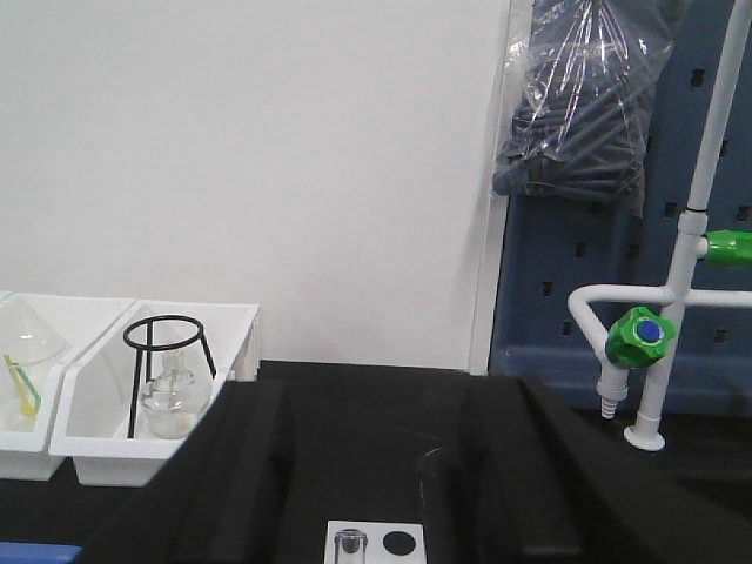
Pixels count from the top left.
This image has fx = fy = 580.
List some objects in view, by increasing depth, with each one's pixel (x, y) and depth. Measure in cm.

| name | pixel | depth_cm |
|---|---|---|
| white plastic tray | [91, 428] | 59.7 |
| white pipe green tap | [692, 243] | 60.1 |
| black metal ring stand | [200, 336] | 62.8 |
| glass vial | [173, 402] | 63.9 |
| clear plastic bag | [590, 69] | 64.4 |
| white plastic tray | [79, 322] | 75.0 |

